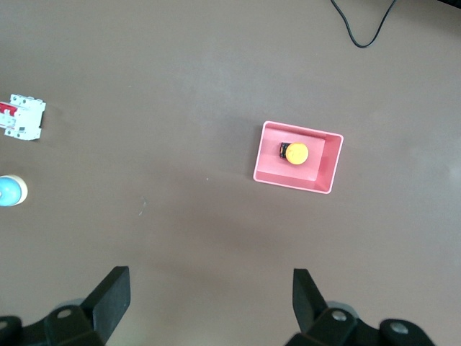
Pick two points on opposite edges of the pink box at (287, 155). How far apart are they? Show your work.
Actual span ≈ 15.2 cm
Edge pixels: (259, 150), (336, 165)
Span in the image = √((336 - 259)² + (165 - 150)²) = 78 px
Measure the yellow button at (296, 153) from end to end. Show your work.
Actual span ≈ 3.8 cm
Edge pixels: (285, 153), (307, 153)
Span in the image = 307 - 285 = 22 px
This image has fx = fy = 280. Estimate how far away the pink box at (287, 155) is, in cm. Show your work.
Distance = focal length × actual span / span in the image = 280 × 15.2 / 78 = 54.6 cm
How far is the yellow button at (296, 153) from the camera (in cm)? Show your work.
Distance = focal length × actual span / span in the image = 280 × 3.8 / 22 = 48.4 cm
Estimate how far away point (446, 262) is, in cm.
60.4
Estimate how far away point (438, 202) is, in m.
0.582
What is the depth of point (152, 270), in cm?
60.7
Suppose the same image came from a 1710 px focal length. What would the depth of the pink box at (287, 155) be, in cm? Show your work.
Distance = focal length × actual span / span in the image = 1710 × 15.2 / 78 = 333.2 cm
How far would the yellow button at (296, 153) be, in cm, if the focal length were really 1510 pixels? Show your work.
Distance = focal length × actual span / span in the image = 1510 × 3.8 / 22 = 260.8 cm
